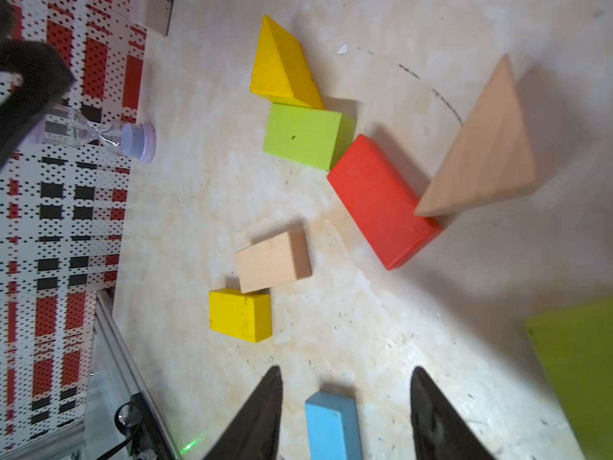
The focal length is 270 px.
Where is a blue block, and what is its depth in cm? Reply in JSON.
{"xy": [333, 431], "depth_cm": 14.8}
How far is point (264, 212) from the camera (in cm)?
20.1
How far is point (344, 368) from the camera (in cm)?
16.0
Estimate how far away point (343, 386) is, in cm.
16.0
